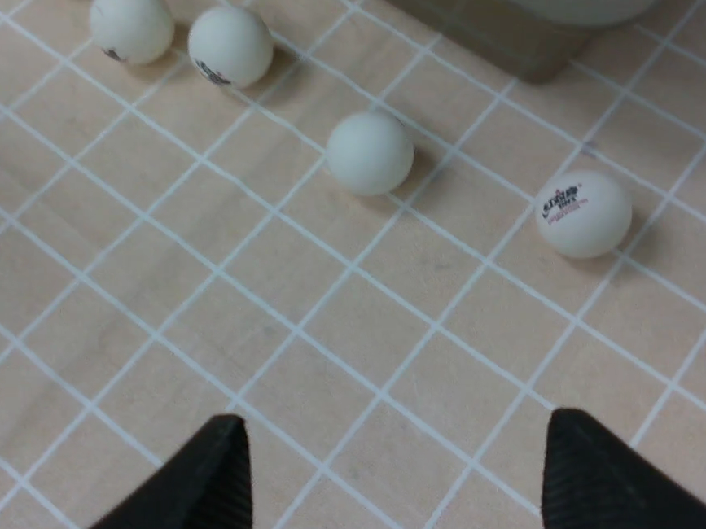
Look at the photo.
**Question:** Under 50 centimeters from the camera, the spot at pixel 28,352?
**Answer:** yes

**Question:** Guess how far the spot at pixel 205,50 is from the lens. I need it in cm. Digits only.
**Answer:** 35.5

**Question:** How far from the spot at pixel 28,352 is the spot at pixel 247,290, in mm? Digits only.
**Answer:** 99

